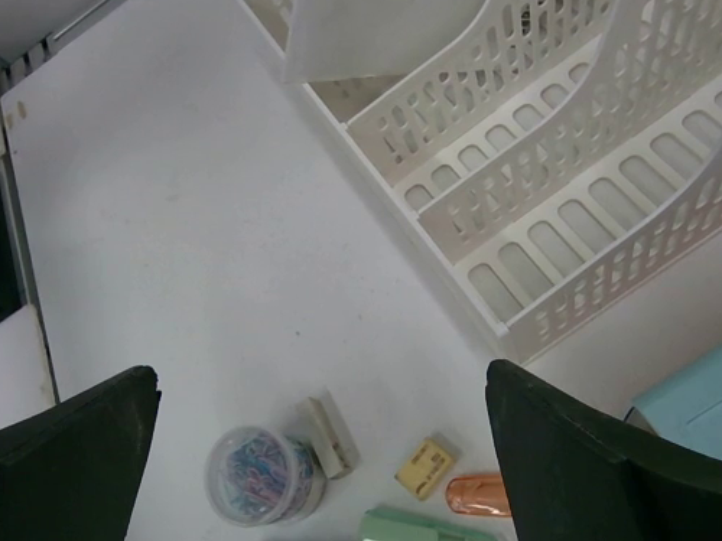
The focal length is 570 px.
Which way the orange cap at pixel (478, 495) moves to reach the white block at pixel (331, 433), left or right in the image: left.
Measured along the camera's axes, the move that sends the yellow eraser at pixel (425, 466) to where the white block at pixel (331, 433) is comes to 2.2 in left, 0.5 in up and 1.3 in forward.
